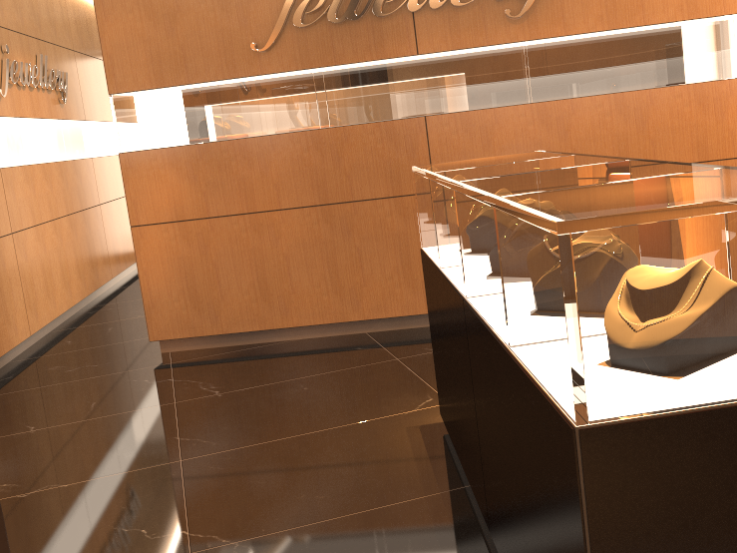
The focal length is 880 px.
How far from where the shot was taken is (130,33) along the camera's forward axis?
6027 millimetres

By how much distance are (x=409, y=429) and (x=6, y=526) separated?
175 centimetres

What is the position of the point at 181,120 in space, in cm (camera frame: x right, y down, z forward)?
(-128, -107, 610)

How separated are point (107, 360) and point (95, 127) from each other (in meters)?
4.43

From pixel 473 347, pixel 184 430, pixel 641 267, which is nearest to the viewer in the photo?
pixel 641 267

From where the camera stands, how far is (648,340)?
1.57 m

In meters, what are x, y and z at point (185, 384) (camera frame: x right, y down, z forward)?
(-1.12, 0.66, 5.53)

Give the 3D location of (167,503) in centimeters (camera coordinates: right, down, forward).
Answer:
(-83, 93, 373)

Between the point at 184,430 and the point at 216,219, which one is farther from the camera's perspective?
the point at 216,219

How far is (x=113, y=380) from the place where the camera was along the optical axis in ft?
19.2

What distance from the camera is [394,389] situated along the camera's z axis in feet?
15.9

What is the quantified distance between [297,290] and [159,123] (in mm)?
1493

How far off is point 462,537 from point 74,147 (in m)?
7.26

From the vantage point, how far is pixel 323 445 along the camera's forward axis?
13.6ft

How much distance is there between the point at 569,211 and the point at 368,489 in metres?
2.19

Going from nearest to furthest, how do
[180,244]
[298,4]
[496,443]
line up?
[496,443], [298,4], [180,244]

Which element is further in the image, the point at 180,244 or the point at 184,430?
the point at 180,244

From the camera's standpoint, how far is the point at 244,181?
20.0ft

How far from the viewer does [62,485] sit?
410 cm

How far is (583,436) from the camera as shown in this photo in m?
1.58

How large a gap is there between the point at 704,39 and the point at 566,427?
184 inches

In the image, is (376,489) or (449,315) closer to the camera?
(449,315)

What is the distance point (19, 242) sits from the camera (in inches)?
284
